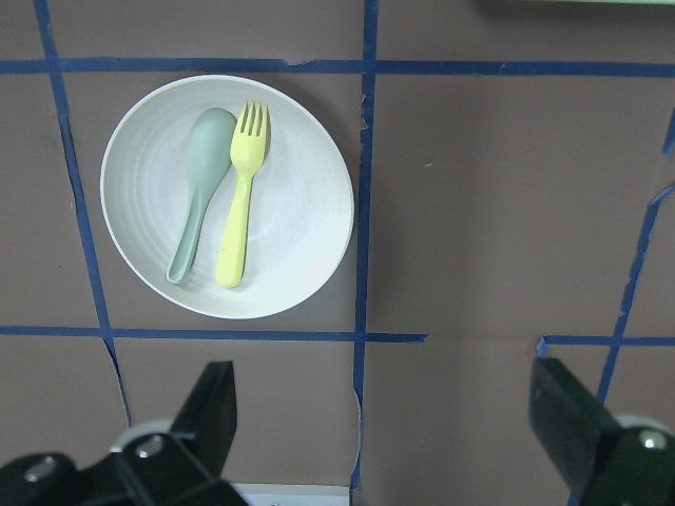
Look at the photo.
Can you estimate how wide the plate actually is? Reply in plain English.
The estimated width of the plate is 196 millimeters.
